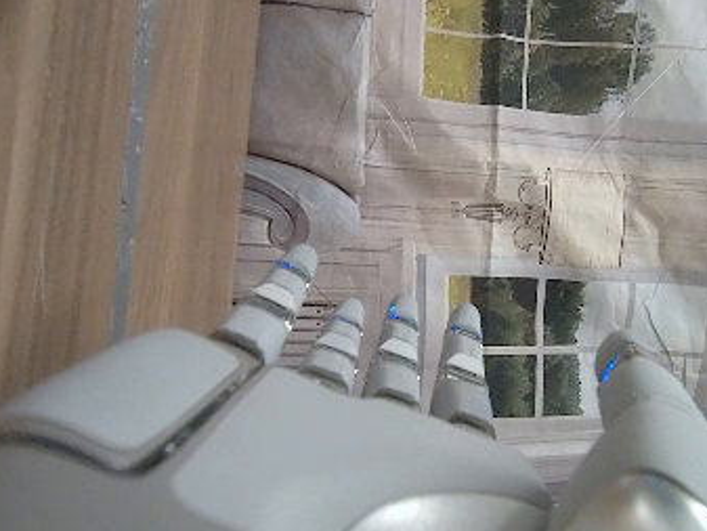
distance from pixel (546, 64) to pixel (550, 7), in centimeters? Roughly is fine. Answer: The distance is about 6 cm.
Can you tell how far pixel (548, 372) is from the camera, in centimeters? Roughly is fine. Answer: Estimated at 56 cm.
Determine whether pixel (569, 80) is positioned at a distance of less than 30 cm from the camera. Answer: Nope.
